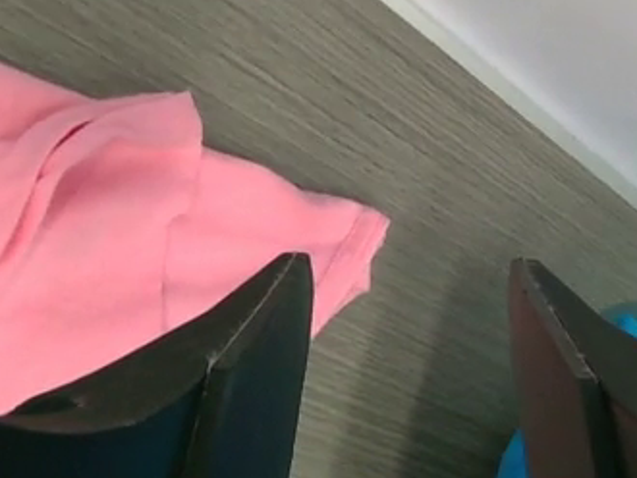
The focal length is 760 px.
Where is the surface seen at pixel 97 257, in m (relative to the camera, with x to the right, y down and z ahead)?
(-0.071, 0.005, 0.258)

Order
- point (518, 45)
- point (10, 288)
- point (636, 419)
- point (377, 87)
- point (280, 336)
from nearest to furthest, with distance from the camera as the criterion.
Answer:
point (636, 419) → point (280, 336) → point (10, 288) → point (377, 87) → point (518, 45)

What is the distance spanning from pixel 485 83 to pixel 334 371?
5.72 inches

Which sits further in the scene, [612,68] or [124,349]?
[612,68]

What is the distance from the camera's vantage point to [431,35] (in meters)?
0.32

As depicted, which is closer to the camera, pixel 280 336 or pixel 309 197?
pixel 280 336

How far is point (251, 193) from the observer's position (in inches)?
10.71

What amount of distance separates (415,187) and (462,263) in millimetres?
42

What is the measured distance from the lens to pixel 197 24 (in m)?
0.27

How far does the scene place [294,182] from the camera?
293 mm

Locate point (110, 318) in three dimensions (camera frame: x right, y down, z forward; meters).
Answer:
(-0.067, 0.026, 0.261)

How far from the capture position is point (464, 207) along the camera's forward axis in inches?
13.12

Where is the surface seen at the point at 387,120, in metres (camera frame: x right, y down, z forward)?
(0.029, -0.050, 0.312)

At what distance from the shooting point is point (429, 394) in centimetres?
32.8

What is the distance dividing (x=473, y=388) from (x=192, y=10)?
200mm

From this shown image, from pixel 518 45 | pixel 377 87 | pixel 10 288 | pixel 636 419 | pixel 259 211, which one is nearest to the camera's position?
pixel 636 419

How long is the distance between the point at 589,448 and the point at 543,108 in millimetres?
307

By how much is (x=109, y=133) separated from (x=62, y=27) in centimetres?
3.7

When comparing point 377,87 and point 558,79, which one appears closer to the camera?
point 377,87

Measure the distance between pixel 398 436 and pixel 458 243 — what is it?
0.09 meters

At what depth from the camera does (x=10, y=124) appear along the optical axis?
24.3 centimetres

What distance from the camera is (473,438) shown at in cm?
34.1

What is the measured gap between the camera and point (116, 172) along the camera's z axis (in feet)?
0.84
